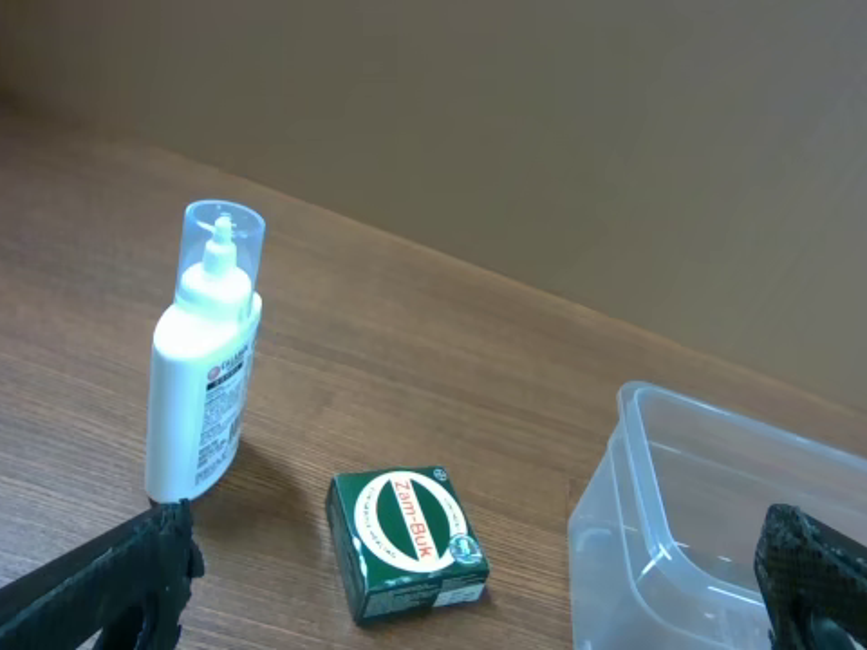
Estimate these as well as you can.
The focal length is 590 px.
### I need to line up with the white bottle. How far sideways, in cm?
10.6 left

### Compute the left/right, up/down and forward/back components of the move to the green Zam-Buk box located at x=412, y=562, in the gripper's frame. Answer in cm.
2.9 left, then 13.5 down, then 11.5 forward

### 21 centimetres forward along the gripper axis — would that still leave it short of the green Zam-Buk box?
No.

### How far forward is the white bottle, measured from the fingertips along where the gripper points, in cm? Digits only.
13.5

